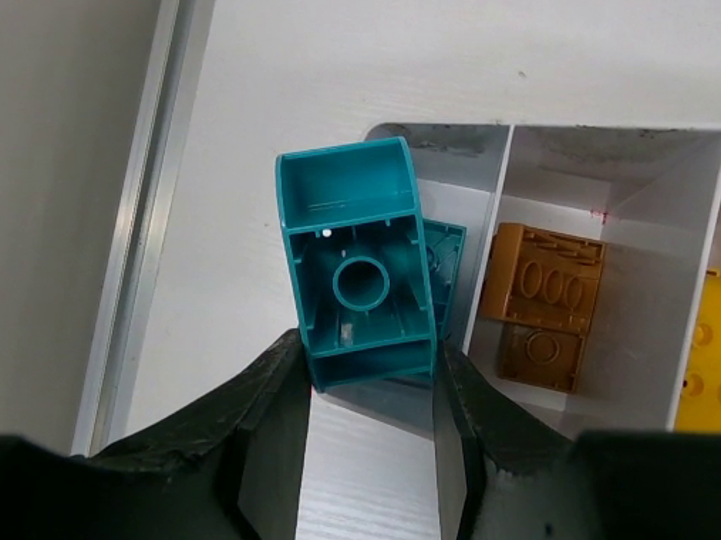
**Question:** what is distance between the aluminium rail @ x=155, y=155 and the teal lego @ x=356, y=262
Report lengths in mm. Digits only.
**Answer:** 192

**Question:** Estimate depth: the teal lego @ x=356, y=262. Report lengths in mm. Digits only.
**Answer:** 142

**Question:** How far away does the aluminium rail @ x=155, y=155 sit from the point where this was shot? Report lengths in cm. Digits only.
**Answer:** 29.4

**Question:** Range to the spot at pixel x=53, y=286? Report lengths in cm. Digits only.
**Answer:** 28.2

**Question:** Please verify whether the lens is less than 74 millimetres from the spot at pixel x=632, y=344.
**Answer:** No.

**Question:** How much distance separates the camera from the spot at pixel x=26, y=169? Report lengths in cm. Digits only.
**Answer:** 25.6

